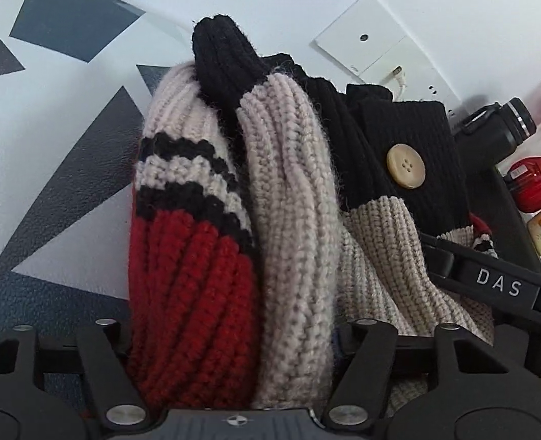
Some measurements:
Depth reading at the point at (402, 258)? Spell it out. One hundred fifty millimetres
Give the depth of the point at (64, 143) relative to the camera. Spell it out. One hundred eighty-eight millimetres
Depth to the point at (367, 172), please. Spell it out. One hundred sixty millimetres
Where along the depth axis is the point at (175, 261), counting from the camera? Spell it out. Ninety-seven millimetres
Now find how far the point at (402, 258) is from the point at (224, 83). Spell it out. Ninety-seven millimetres
